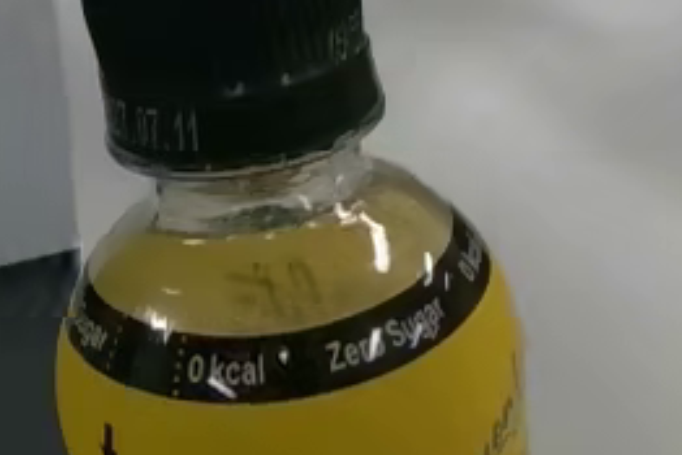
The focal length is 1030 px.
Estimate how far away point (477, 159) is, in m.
0.531
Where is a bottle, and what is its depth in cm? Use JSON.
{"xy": [295, 417], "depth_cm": 11.2}
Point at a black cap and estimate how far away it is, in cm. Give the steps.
Pixel: (261, 32)
Endpoints: (101, 59), (359, 12)
Apparent span = sqrt((359 - 101)^2 + (59 - 12)^2) = 262 px
Real span: about 2.8 cm
Distance from the camera = focal length * real span / apparent span = 1030 * 2.8 / 262 = 11.0 cm
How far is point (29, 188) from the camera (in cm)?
183.4
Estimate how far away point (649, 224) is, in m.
0.465
